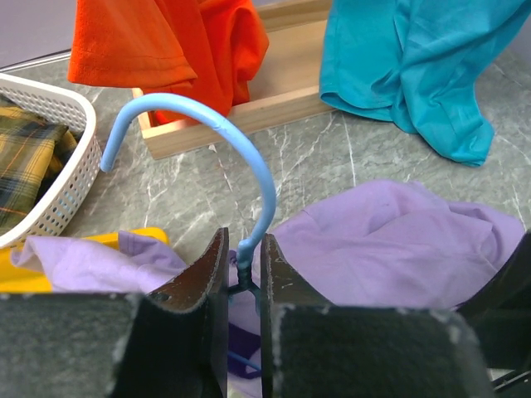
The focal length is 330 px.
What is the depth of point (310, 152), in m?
0.496
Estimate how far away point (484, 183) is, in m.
0.474
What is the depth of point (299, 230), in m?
0.403
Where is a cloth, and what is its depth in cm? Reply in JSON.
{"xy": [404, 61], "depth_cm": 46.3}
